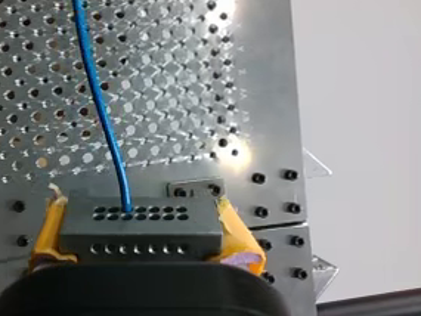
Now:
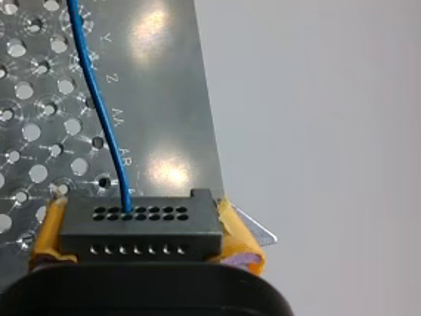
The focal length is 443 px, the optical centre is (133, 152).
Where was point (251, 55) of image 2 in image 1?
[324, 60]
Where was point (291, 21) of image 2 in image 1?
[351, 39]
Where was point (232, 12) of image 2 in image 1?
[314, 33]
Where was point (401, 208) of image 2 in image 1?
[416, 161]
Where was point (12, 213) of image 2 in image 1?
[184, 143]
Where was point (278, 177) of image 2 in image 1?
[335, 135]
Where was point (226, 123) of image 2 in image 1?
[305, 100]
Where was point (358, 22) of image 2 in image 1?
[396, 40]
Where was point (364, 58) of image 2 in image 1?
[398, 63]
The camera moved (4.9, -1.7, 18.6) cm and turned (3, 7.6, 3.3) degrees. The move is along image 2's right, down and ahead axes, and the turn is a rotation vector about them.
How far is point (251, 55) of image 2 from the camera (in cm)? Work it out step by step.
Same point in image 1: (324, 60)
Lens distortion: small
Without the rotation = (324, 60) rotated by (-3, -7.6, -3.3) degrees = (252, 79)
Shift in y = 79 − 55 = 24 px
Pixels from centre = 79 − 152 = -73 px
Depth = (focal length × move down − pixels from centre × move ahead) ÷ shift = (443 × (-1.7) − (-73) × 18.6) ÷ 24 = (-753.1 − (-1357.8)) ÷ 24 = 604.7 ÷ 24 = 25.2 cm
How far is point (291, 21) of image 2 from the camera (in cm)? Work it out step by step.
Same point in image 1: (351, 39)
Lens distortion: small
Without the rotation = (351, 39) rotated by (-3, -7.6, -3.3) degrees = (274, 59)
Shift in y = 59 − 21 = 38 px
Pixels from centre = 59 − 152 = -93 px
Depth = (focal length × move down − pixels from centre × move ahead) ÷ shift = (443 × (-1.7) − (-93) × 18.6) ÷ 38 = (-753.1 − (-1729.8)) ÷ 38 = 976.7 ÷ 38 = 25.7 cm
